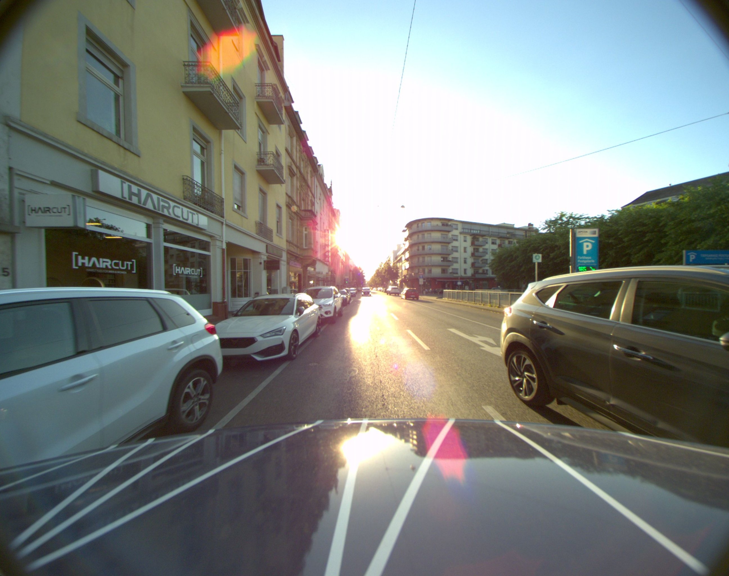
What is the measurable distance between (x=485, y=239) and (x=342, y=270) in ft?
129

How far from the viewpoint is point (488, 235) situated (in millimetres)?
68900

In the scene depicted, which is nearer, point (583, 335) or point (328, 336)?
point (583, 335)

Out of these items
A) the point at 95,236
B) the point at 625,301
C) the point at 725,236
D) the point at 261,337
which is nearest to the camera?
the point at 625,301

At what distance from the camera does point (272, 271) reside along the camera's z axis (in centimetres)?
1914

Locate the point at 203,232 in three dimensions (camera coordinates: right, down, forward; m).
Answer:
(-6.21, -2.22, 9.78)

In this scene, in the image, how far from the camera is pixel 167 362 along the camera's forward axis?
8.42 feet

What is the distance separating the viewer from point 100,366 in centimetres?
207

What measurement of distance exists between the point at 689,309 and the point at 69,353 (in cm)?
443

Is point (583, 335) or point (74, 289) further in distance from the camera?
point (74, 289)

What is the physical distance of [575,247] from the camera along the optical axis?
11.3 m

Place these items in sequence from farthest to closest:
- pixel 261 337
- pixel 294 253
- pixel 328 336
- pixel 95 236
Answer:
pixel 294 253, pixel 328 336, pixel 95 236, pixel 261 337

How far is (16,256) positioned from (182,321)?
15.1 ft

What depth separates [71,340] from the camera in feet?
6.00

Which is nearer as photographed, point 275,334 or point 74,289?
point 275,334

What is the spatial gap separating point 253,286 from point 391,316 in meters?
8.51

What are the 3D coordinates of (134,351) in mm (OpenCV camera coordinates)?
(-2156, 567, 2383)

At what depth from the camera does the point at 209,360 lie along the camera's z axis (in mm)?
3209

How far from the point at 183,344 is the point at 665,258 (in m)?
24.3

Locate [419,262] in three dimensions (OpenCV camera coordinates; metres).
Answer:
(13.02, -6.86, 62.14)

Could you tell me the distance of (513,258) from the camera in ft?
108

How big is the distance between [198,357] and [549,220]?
2169 inches

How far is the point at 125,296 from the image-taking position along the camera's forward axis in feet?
38.5
